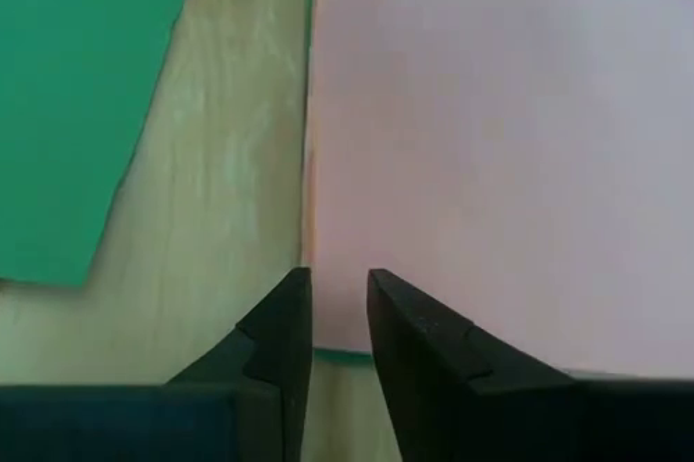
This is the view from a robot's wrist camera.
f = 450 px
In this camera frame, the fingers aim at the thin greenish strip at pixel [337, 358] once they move down.
